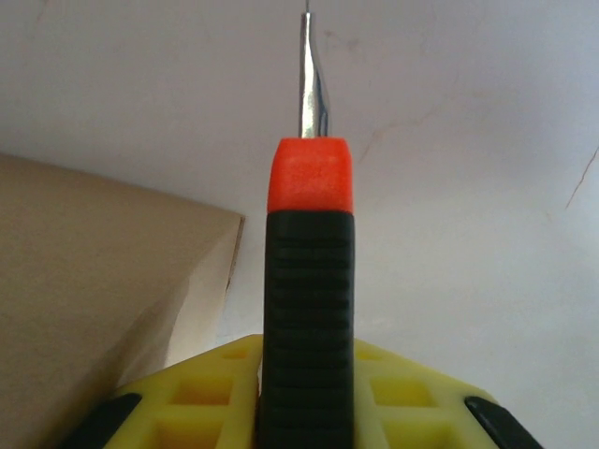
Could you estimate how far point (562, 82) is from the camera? Somewhere near 17.0 cm.
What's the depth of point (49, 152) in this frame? Point (49, 152) sits about 17.8 cm away.
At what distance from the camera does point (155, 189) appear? 18.1 cm from the camera.
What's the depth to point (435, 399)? The depth is 6.3 cm.
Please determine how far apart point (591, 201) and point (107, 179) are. Approximately 24.0 cm.
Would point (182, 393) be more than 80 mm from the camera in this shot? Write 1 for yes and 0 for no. 0
